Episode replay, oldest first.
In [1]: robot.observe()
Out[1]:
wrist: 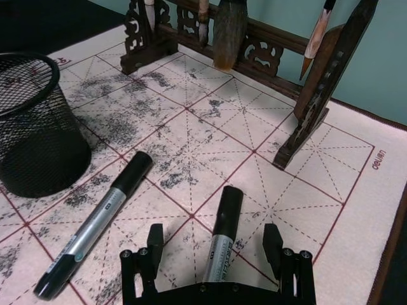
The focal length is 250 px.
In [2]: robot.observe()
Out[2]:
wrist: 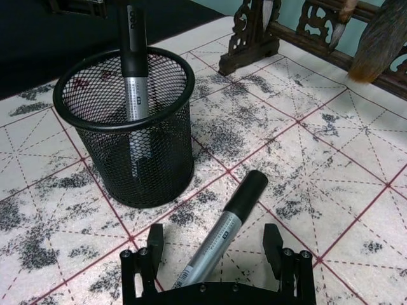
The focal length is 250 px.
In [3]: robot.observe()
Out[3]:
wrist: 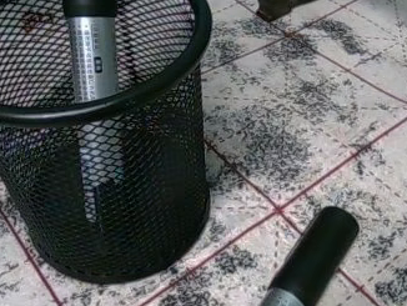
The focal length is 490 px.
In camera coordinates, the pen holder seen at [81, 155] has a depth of fifteen centimetres.
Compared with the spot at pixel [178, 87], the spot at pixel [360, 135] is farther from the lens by ten centimetres.
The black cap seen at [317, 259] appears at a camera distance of nineteen centimetres.
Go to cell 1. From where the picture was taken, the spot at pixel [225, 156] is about twenty-seven centimetres away.
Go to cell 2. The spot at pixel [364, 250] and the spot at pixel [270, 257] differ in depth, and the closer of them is the spot at pixel [270, 257].
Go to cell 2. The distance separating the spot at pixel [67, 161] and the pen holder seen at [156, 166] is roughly twelve centimetres.
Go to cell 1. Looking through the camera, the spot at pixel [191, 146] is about twenty-eight centimetres away.
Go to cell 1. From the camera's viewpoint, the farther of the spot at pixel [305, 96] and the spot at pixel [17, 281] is the spot at pixel [305, 96].
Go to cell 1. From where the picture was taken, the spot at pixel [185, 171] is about twenty-six centimetres away.
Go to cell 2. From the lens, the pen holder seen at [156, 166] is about eighteen centimetres away.
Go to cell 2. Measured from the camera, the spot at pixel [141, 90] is eighteen centimetres away.
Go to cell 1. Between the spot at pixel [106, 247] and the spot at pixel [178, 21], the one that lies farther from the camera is the spot at pixel [178, 21].
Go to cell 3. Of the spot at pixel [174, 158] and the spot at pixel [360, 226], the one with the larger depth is the spot at pixel [360, 226].
